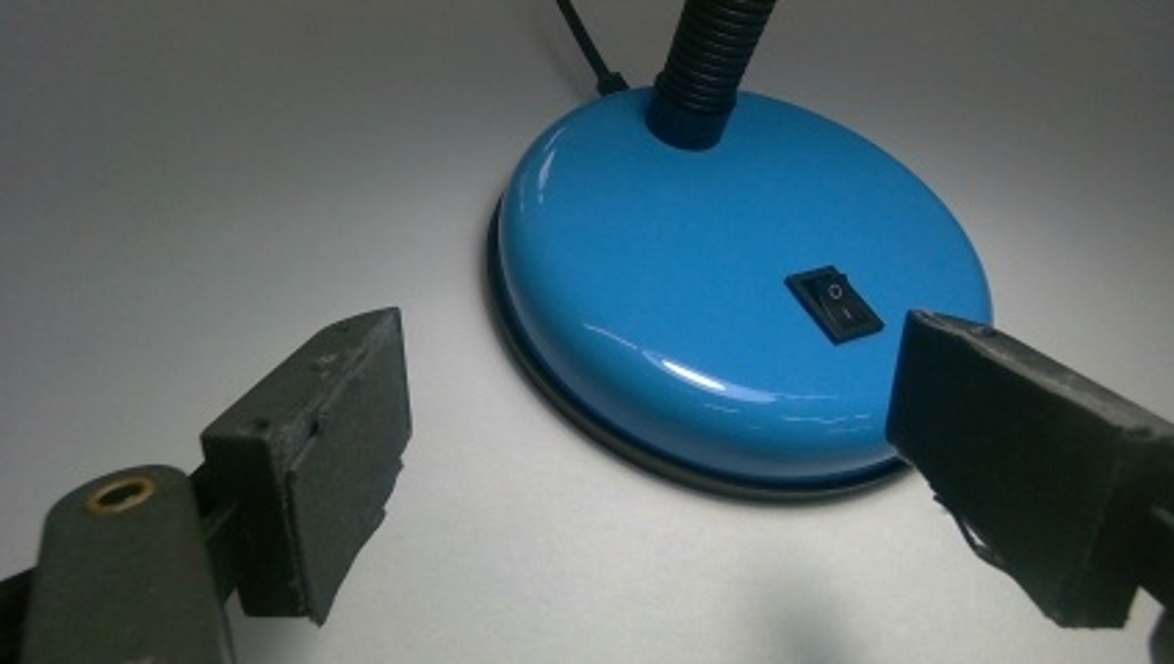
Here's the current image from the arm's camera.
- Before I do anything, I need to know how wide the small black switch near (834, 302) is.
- Just about 0.8 in.
